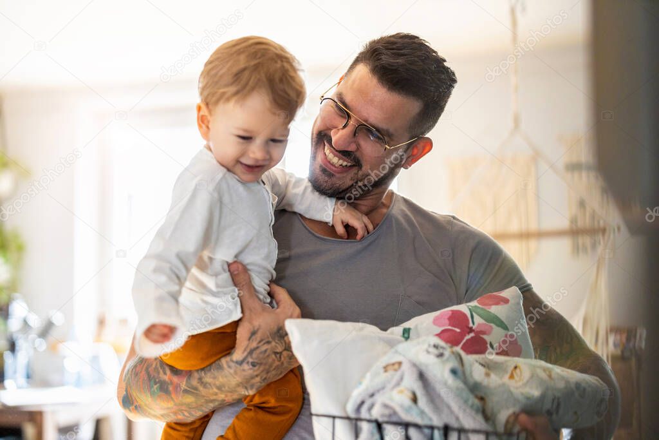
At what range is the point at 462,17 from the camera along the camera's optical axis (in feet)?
5.77

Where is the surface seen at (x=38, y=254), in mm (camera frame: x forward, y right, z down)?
(2320, -1055, 124)

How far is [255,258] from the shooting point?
804 mm

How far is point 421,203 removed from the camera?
225 cm

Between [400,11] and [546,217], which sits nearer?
[400,11]

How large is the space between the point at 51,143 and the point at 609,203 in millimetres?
1703

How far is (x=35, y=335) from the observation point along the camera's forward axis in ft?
7.03

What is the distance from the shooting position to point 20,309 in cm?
217

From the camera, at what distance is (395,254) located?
0.97 m

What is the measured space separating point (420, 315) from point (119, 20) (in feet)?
3.83

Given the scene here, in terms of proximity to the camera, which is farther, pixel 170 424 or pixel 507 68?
pixel 507 68

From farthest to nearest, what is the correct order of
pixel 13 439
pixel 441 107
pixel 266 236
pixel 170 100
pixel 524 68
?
1. pixel 524 68
2. pixel 170 100
3. pixel 13 439
4. pixel 441 107
5. pixel 266 236

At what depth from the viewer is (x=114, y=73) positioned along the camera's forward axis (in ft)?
5.66

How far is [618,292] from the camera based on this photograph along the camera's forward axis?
120cm

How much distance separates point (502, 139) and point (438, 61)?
1.59 m

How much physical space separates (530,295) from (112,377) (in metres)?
1.52

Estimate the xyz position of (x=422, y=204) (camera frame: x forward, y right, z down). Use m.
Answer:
(2.24, 0.33, -0.05)

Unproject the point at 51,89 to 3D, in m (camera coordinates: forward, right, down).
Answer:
(2.00, -0.87, -0.41)

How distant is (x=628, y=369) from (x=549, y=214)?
1.35m

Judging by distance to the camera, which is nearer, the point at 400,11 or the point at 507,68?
the point at 400,11

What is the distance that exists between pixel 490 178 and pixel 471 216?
0.64 ft

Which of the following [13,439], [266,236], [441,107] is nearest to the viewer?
[266,236]

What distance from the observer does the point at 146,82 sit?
172 cm
